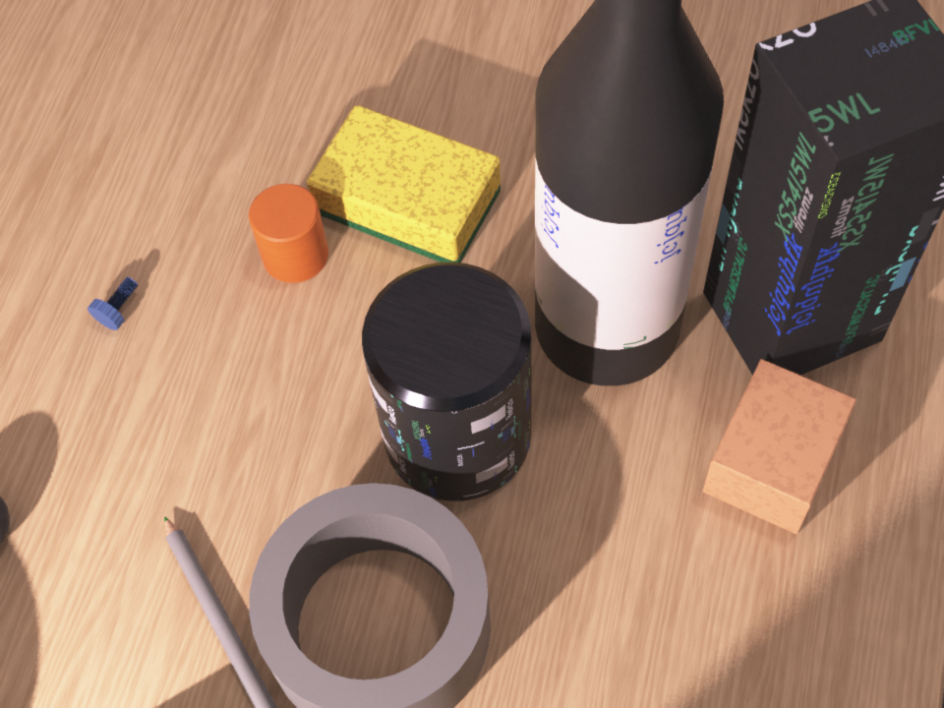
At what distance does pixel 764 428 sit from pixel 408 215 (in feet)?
0.702

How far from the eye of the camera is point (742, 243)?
65.3cm

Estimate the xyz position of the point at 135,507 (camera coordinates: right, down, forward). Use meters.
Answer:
(-0.167, 0.076, 0.688)

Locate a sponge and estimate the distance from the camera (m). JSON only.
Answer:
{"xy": [405, 185], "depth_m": 0.735}

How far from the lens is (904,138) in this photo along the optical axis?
21.12 inches

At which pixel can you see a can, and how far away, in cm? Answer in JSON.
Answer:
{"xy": [450, 379], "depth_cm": 59.1}

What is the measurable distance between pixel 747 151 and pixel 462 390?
0.163m

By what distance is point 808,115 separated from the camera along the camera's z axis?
1.771ft

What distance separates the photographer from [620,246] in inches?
23.31

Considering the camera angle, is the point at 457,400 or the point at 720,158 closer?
the point at 457,400

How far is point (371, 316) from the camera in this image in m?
0.608

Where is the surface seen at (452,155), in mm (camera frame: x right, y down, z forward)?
(-10, -106, 743)

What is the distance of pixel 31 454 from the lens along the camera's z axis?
704 mm

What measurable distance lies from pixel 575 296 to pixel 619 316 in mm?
23

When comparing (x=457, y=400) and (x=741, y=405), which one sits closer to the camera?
(x=457, y=400)

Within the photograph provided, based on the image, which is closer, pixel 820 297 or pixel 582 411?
pixel 820 297

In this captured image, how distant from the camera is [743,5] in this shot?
0.824 meters

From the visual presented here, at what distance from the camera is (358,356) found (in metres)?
0.723

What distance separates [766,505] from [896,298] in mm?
120
